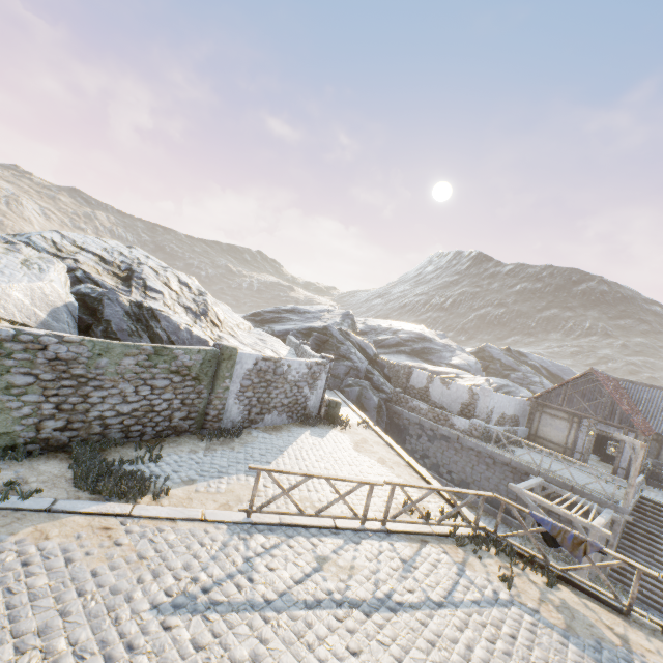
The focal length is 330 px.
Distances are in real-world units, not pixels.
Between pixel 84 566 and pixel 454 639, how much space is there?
21.0 ft

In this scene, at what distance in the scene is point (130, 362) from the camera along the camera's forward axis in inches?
371

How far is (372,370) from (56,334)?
21.2 metres

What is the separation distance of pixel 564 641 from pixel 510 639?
123 centimetres

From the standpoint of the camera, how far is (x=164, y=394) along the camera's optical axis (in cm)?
1036

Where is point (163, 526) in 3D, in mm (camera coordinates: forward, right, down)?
(6773, -3440, 3990)

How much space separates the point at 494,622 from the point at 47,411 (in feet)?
35.9

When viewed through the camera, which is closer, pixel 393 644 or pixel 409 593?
pixel 393 644

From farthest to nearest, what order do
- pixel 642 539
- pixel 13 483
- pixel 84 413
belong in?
pixel 642 539
pixel 84 413
pixel 13 483

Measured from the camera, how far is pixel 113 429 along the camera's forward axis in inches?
371

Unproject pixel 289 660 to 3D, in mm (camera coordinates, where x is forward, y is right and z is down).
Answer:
(4773, -604, 4736)

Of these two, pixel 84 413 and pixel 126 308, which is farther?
pixel 126 308

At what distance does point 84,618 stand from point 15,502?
3.21 meters

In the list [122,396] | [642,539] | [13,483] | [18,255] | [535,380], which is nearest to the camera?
[13,483]

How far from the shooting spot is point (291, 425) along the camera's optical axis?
14.8m

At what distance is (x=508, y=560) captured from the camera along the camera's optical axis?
854cm

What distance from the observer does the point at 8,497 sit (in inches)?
252

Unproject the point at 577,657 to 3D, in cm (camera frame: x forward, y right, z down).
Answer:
(606, 450, 596)

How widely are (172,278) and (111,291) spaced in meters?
8.24

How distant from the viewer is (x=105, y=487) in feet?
23.9

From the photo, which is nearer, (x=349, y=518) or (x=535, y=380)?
(x=349, y=518)

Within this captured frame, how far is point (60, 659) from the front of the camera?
4117mm

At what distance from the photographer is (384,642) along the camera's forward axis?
5414 mm
